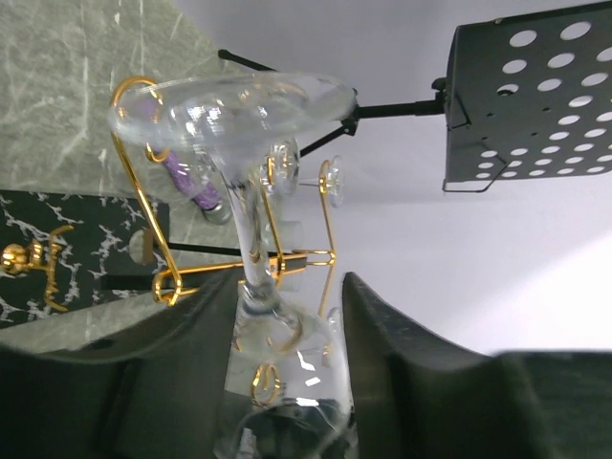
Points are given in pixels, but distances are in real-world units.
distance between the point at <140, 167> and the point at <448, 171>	50 cm
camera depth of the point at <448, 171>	64 cm
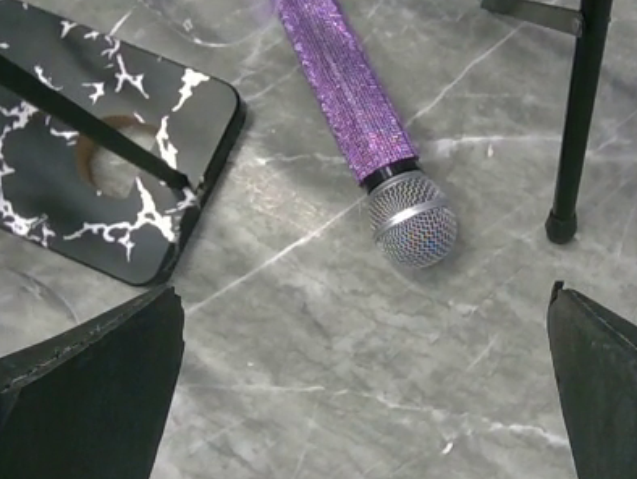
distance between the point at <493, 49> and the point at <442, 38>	4 cm
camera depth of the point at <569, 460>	37 cm
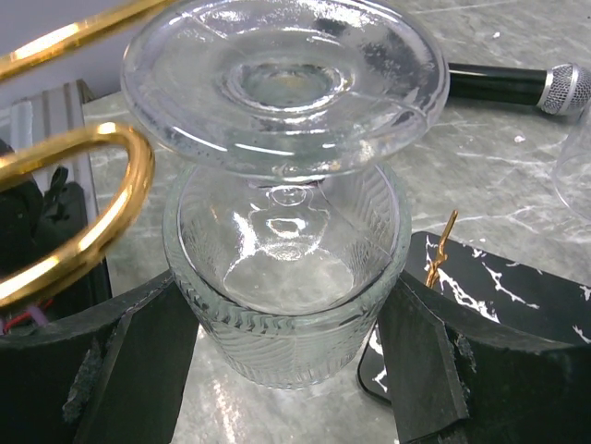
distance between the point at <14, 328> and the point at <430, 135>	44 cm
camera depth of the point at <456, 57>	46 cm
